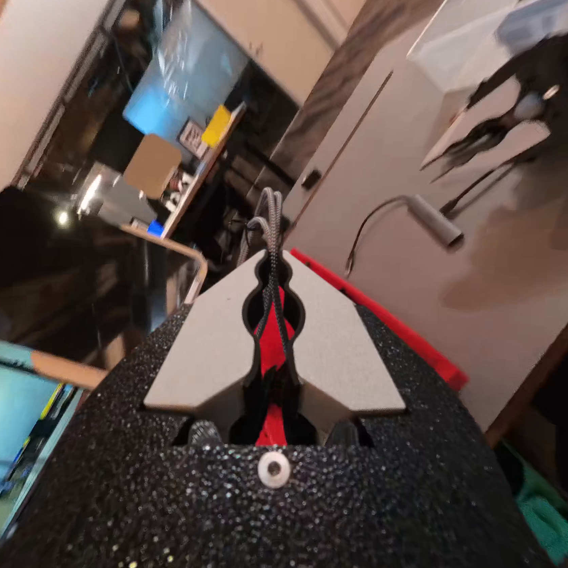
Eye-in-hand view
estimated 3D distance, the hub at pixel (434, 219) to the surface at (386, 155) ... 25 cm
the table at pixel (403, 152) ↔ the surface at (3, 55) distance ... 432 cm
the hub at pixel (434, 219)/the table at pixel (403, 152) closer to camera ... The hub
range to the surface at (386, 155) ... 57 cm
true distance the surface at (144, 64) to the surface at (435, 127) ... 411 cm
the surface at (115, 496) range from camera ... 5 cm
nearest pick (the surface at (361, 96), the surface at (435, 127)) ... The surface at (435, 127)
